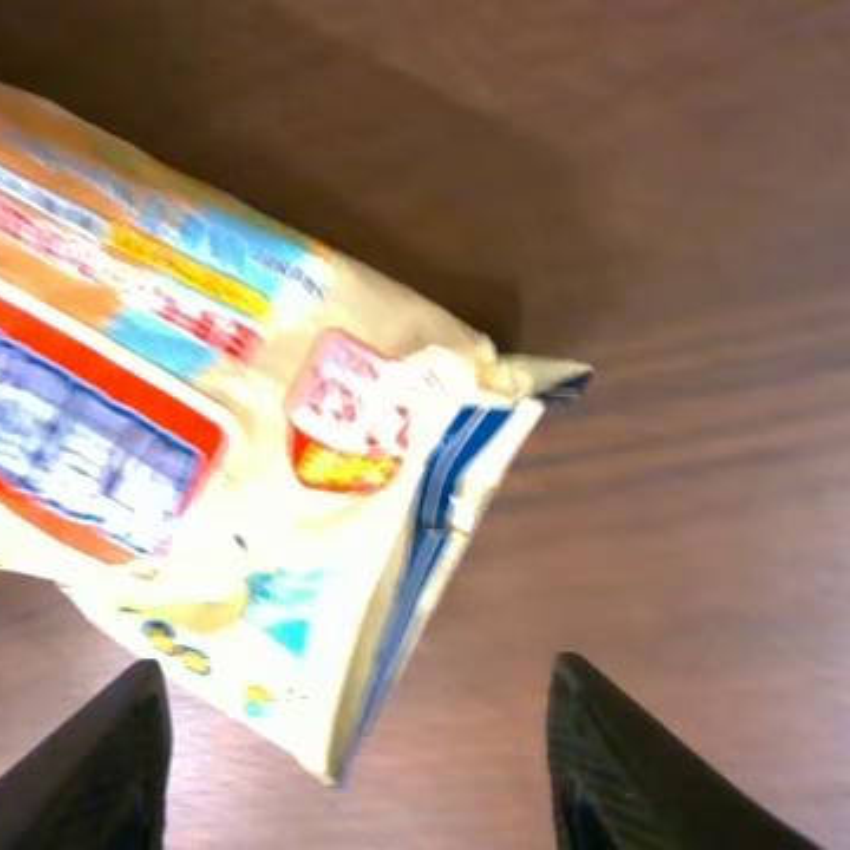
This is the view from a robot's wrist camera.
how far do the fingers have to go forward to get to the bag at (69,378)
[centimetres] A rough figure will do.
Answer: 6
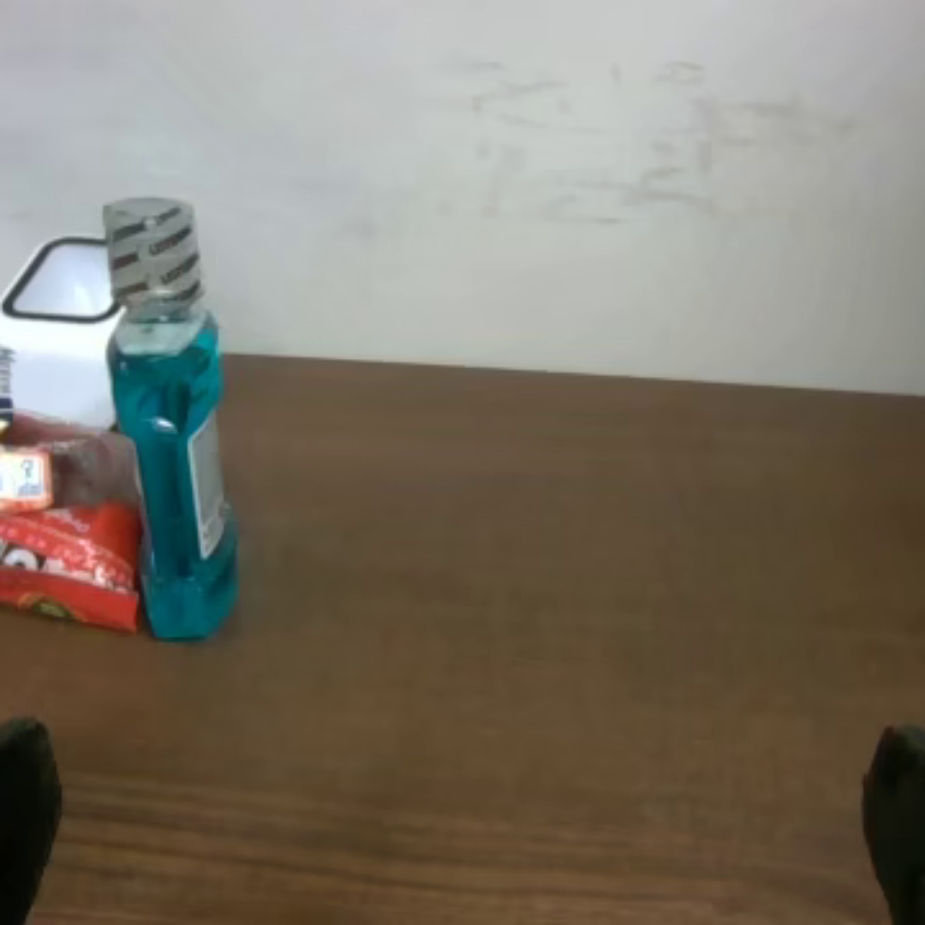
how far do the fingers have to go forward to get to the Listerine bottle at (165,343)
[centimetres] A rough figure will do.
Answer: 22
